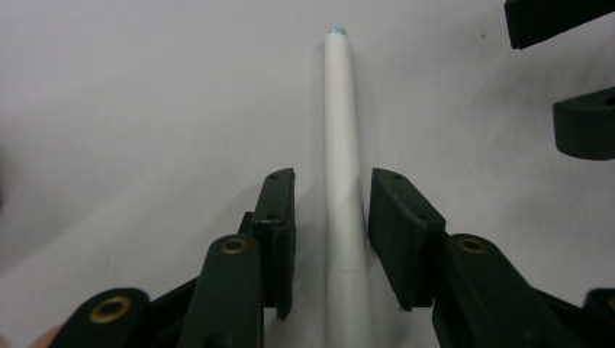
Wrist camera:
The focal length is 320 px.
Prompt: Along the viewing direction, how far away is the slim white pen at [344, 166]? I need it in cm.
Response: Measured from the camera, the slim white pen at [344, 166] is 11.9 centimeters away.

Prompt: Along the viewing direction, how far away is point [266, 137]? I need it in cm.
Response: Measured from the camera, point [266, 137] is 13.3 centimeters away.

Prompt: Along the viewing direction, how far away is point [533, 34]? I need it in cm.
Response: Measured from the camera, point [533, 34] is 12.9 centimeters away.

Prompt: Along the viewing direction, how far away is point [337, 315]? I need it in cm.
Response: Measured from the camera, point [337, 315] is 9.1 centimeters away.

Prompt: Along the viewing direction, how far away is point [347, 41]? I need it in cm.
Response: Measured from the camera, point [347, 41] is 15.7 centimeters away.

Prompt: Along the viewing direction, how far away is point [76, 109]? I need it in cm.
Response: Measured from the camera, point [76, 109] is 13.8 centimeters away.

